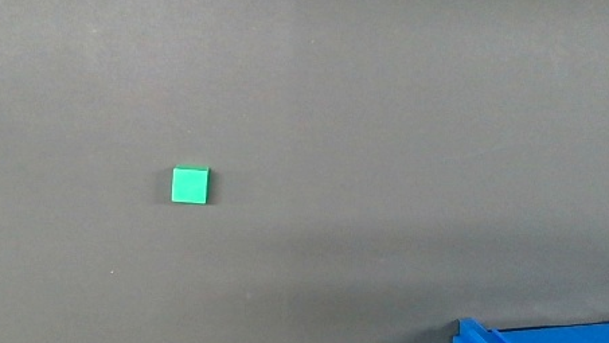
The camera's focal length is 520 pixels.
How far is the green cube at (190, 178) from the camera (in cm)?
57.5
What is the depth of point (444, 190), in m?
0.586
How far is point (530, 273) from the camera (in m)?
0.601
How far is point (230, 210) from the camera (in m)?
0.591
